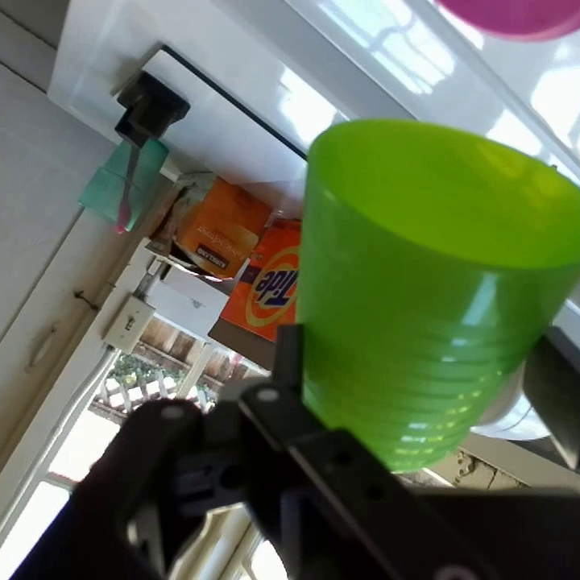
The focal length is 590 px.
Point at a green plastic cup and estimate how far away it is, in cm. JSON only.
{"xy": [394, 271], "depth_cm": 12.4}
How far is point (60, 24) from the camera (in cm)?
121.5
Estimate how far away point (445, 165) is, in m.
0.175
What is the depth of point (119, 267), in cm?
128.4
